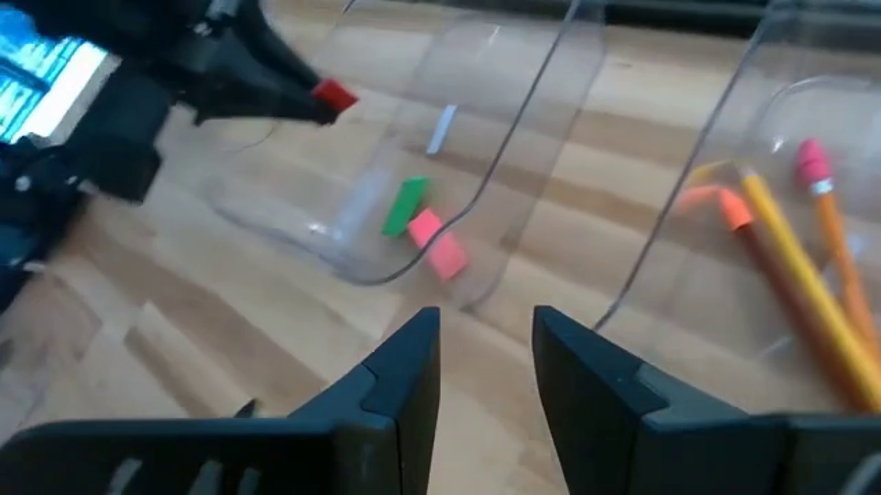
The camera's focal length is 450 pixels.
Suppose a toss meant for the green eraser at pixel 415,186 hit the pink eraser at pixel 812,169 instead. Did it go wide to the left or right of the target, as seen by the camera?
right

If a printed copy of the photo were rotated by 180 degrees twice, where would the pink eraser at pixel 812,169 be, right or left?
right

